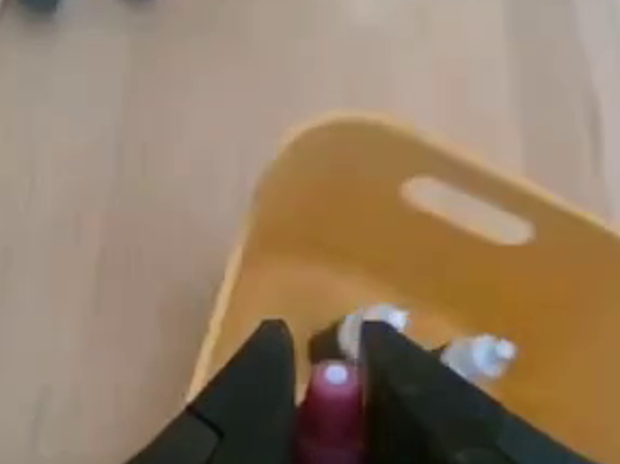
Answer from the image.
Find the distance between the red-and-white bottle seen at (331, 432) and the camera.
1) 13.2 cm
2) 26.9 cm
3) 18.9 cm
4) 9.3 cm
4
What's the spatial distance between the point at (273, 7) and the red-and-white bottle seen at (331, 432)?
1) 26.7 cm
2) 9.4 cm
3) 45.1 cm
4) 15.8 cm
1
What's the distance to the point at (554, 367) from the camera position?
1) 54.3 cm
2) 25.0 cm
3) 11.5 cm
2
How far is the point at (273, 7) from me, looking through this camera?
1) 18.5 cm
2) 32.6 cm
2
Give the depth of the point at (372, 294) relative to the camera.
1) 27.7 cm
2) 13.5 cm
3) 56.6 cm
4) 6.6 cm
1
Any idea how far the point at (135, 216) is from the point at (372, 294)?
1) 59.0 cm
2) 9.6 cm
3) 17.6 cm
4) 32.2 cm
2
